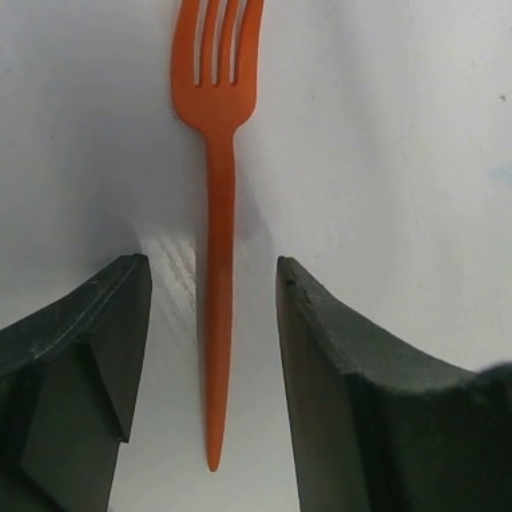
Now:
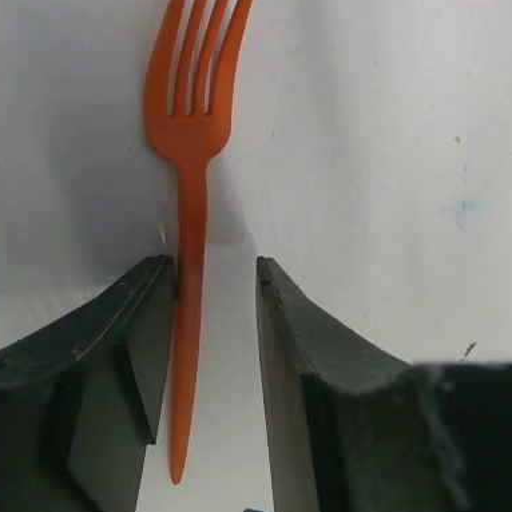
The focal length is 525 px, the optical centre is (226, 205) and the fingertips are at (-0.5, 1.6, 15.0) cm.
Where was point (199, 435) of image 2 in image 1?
[234, 422]
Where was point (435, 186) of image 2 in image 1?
[481, 148]
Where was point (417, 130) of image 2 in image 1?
[457, 89]
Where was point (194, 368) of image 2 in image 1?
[227, 352]
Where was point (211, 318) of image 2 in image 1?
[242, 304]
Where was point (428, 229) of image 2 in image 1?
[476, 194]
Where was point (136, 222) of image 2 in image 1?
[166, 196]
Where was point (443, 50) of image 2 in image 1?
[476, 4]
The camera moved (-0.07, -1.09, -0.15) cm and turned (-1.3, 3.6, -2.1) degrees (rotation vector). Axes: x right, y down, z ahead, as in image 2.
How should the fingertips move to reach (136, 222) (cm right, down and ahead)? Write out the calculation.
Match in image 1: (166, 196)
Lens distortion: small
Without the rotation = (166, 196) rotated by (1.3, -3.6, 2.1) degrees = (133, 181)
Parallax in y = 181 - 222 = -41 px
Pixels from centre = 181 - 205 = -24 px
Depth = (focal length · move down - pixels from centre · move ahead) / parallax = (525 · (-1.09) - (-24) · (-0.15)) / (-41) = (-572.25 - 3.6) / (-41) = -575.85 / (-41) = 14.0 cm
Right of the camera = (x - centre x) · depth / focal length = (136 - 226) · 14.0 / 525 = -2.4 cm
Down from the camera = (y - centre y) · depth / focal length = (222 - 205) · 14.0 / 525 = 0.5 cm
From the fingertips = (right, down, depth) - fingertips = (-2.4, 0.5, 14.0) - (-0.5, 1.6, 15.0) = (-1.9, -1.1, -1.0) cm
If I closed now, would that point be between the fingertips? maybe
